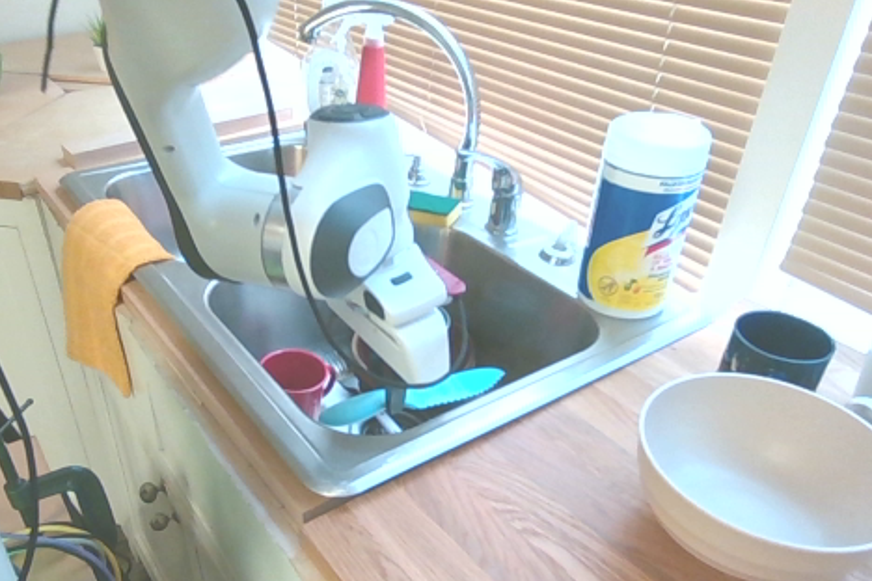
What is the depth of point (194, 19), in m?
0.416
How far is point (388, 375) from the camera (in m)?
0.787
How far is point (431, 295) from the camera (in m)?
0.673
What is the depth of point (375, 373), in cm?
82.2
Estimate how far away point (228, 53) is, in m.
0.445
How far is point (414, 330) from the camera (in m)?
0.678
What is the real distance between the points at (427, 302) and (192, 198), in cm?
22.5
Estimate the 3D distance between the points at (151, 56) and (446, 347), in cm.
36.8
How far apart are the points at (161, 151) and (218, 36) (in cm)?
15.6
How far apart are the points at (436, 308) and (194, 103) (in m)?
0.273
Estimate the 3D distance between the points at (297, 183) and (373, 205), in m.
0.064
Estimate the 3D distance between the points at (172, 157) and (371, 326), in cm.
27.0
